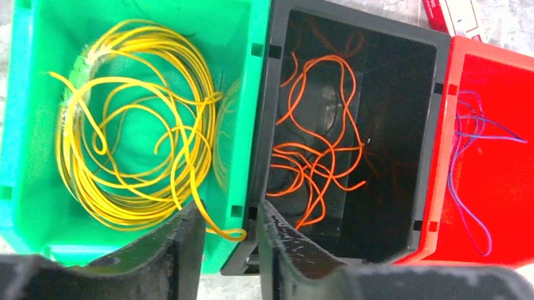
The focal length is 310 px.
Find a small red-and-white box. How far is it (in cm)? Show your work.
Position in the image: (452, 7)
Edges: (428, 17), (480, 17)
Span in pixels = 480 - 428 = 52 px
True span ~ 4.5 cm
Distance = focal length * true span / span in pixels = 310 * 4.5 / 52 = 26.8 cm
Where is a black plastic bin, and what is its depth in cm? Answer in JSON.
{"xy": [396, 54], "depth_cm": 21.4}
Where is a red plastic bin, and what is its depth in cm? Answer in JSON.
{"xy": [502, 169], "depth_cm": 26.3}
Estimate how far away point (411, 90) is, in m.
0.211
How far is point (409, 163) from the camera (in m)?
0.207
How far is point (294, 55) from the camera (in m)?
0.238
